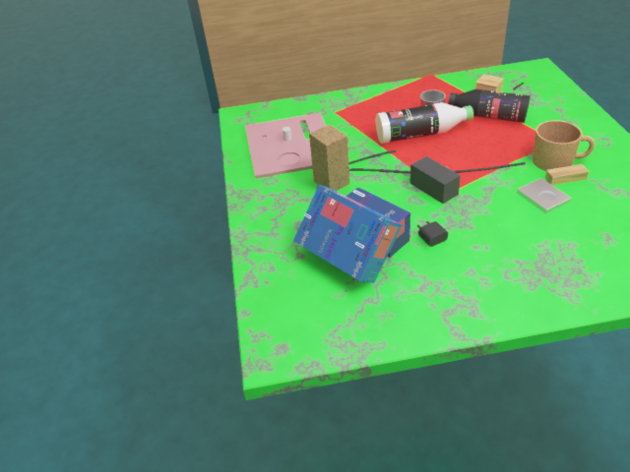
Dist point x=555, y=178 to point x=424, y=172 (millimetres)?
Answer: Roughly 239 mm
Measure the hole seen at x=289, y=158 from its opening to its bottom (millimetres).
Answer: Roughly 4 mm
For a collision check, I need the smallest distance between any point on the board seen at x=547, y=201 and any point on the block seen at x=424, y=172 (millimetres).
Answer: Roughly 103 mm
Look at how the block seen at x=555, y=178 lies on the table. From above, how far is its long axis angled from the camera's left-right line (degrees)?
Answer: Roughly 9°
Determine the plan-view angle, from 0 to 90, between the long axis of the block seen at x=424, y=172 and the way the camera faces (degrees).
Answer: Roughly 33°
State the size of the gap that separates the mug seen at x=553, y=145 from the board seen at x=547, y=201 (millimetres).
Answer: Roughly 36 mm
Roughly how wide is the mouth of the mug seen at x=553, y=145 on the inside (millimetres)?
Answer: Roughly 75 mm
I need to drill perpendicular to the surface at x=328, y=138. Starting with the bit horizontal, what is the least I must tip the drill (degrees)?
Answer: Roughly 89°
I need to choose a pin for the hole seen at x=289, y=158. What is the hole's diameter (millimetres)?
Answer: Roughly 45 mm
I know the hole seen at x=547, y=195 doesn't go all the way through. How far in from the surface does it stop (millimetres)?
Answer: Roughly 5 mm
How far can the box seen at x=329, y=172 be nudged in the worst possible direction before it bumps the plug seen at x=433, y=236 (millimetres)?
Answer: Roughly 181 mm
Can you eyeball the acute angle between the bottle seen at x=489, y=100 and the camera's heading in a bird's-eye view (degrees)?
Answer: Roughly 63°
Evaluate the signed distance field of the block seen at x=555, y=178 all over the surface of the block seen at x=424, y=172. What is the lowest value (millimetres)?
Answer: Roughly 169 mm
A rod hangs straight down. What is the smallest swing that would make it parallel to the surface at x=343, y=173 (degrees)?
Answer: Roughly 0°
